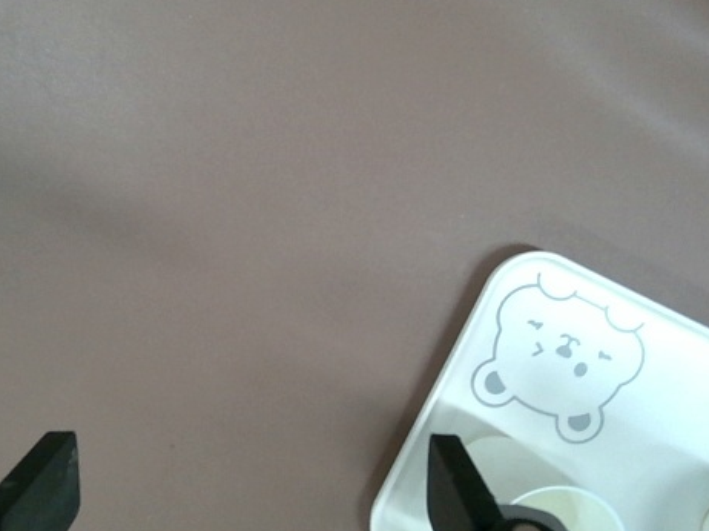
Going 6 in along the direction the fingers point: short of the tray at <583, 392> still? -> yes
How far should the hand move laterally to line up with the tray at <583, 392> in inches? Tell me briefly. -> Something like 7.8 in right.
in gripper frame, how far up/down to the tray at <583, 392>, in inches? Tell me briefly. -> It's 2.1 in down in the gripper's frame.
